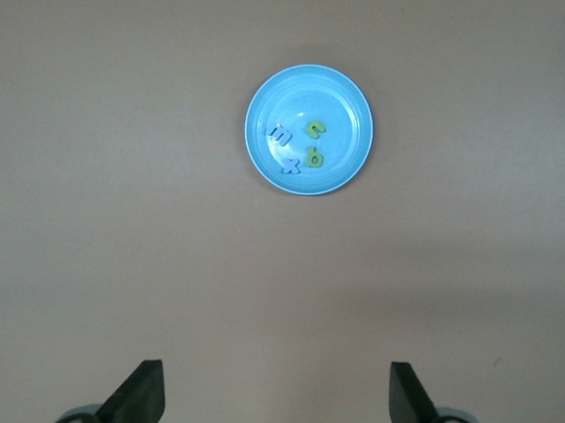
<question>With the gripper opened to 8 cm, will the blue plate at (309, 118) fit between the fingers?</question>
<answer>No</answer>
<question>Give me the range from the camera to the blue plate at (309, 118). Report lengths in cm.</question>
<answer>61.4 cm</answer>
